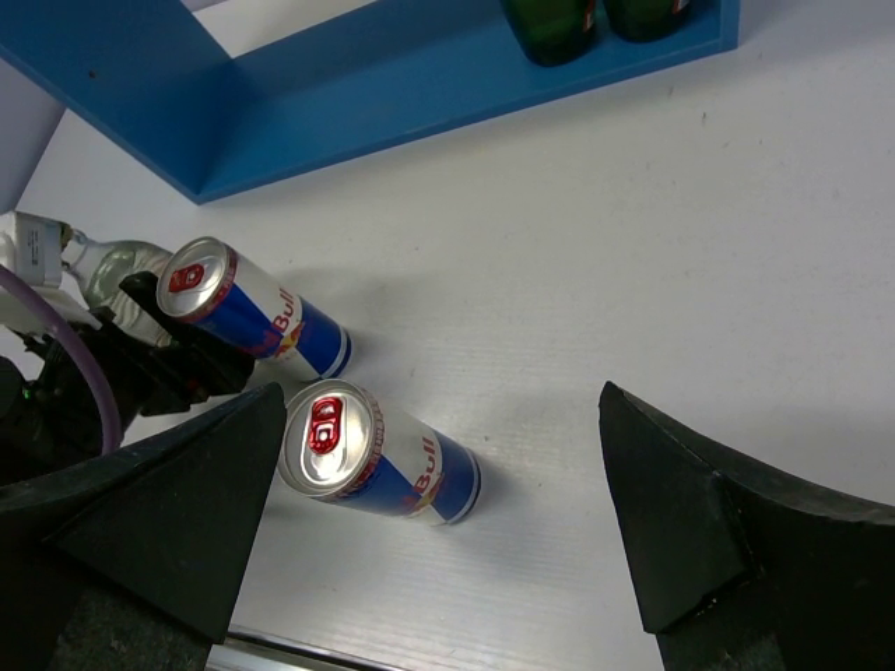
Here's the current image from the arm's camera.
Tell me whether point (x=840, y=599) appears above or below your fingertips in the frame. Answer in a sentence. Point (x=840, y=599) appears below the fingertips in the frame.
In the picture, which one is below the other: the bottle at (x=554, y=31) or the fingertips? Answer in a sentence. In the picture, the fingertips are below the bottle at (x=554, y=31).
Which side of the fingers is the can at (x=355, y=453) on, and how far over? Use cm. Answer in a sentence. Relative to the jaws, the side-to-side position of the can at (x=355, y=453) is 3.7 centimetres left.
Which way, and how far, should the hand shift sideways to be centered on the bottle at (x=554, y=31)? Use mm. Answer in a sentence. The left-right offset of the bottle at (x=554, y=31) with respect to the end effector is 74 millimetres right.
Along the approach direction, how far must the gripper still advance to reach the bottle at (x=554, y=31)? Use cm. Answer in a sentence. The approach depth from the fingertips to the bottle at (x=554, y=31) is about 35.5 centimetres.
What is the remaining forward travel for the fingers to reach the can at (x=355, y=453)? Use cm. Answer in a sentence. The approach depth from the fingertips to the can at (x=355, y=453) is about 2.5 centimetres.
